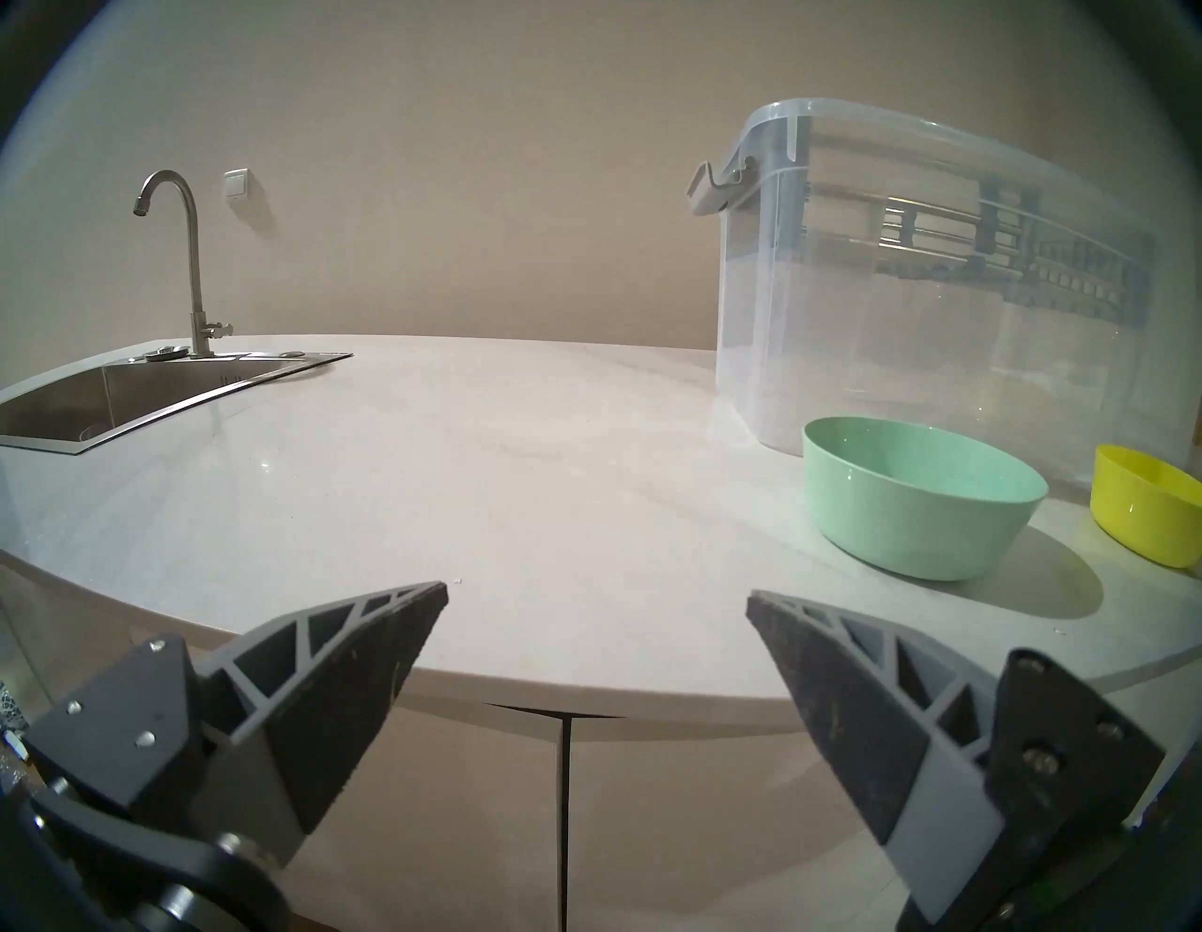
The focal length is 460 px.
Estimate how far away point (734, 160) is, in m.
0.314
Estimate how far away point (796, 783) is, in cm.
12.8
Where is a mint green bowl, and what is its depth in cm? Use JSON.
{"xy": [924, 495], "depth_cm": 16.4}
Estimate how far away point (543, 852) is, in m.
0.136
